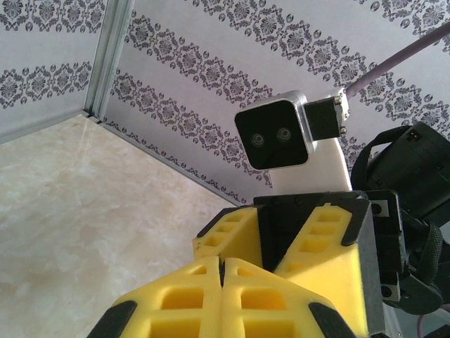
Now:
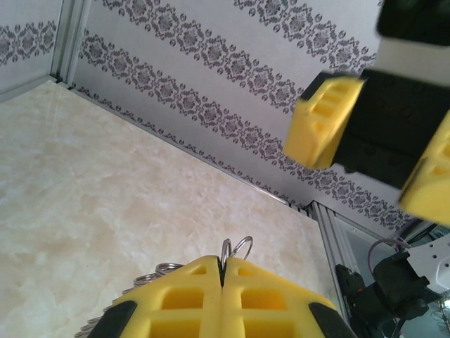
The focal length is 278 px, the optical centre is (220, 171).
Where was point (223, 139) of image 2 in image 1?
[245, 176]
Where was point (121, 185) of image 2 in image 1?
[127, 218]
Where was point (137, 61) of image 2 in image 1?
[162, 97]
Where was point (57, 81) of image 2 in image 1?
[88, 115]
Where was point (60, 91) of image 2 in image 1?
[87, 124]
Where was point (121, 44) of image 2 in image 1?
[148, 81]
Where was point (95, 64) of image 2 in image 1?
[125, 100]
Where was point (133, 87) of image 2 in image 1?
[158, 122]
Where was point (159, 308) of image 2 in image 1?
on the gripper
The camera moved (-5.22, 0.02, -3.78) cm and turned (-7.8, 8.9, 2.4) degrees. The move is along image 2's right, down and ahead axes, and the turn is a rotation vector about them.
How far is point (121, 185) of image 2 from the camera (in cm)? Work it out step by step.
Same point in image 1: (127, 218)
Lens distortion: small
Corrected for the turn = (127, 218) rotated by (7.8, -8.9, -2.4) degrees = (79, 186)
Disparity in x = 79 - 121 = -42 px
Pixels from centre = 79 - 220 = -141 px
Depth = (focal length * move right - pixels from centre * move ahead) / disparity = (278 * (-5.22) - (-141) * (-3.78)) / (-42) = (-1451.16 - 532.98) / (-42) = -1984.14 / (-42) = 47.2 cm
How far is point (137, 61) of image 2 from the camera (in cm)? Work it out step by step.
Same point in image 1: (162, 97)
Lens distortion: small
Corrected for the turn = (162, 97) rotated by (7.8, -8.9, -2.4) degrees = (107, 54)
Disparity in x = 107 - 137 = -30 px
Pixels from centre = 107 - 220 = -113 px
Depth = (focal length * move right - pixels from centre * move ahead) / disparity = (278 * (-5.22) - (-113) * (-3.78)) / (-30) = (-1451.16 - 427.14) / (-30) = -1878.3 / (-30) = 62.6 cm
